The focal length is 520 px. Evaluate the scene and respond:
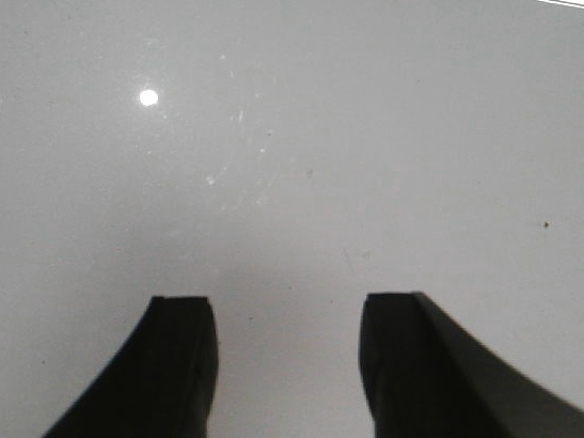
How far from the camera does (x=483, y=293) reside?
0.319 m

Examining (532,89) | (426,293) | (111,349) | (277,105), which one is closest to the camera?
(111,349)

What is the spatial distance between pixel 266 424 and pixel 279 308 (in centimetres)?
6.1

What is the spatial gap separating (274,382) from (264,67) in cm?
20.5

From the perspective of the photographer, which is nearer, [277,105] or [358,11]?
[277,105]

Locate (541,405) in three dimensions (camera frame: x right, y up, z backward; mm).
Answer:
(33, -24, -72)

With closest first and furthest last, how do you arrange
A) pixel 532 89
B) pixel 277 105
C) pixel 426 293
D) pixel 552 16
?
pixel 426 293 < pixel 277 105 < pixel 532 89 < pixel 552 16

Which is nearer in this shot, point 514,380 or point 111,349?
point 514,380

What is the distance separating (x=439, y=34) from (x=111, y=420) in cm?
37.3

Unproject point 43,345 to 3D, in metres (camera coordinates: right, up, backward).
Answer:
(-0.134, -0.068, -0.286)

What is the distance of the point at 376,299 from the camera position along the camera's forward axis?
10.8 centimetres

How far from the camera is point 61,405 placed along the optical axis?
0.277m

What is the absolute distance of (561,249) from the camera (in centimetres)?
33.3

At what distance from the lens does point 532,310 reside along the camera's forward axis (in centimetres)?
31.8

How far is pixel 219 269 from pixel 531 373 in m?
0.185

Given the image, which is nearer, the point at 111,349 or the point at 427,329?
the point at 427,329

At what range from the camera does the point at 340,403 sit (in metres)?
0.290

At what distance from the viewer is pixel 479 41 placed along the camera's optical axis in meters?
0.383

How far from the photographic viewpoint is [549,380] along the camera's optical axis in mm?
305

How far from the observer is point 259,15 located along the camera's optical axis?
373 mm

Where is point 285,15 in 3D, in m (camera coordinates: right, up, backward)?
(-0.005, 0.147, -0.375)

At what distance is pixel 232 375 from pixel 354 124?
0.176 m

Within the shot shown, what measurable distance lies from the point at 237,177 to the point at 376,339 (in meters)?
0.243
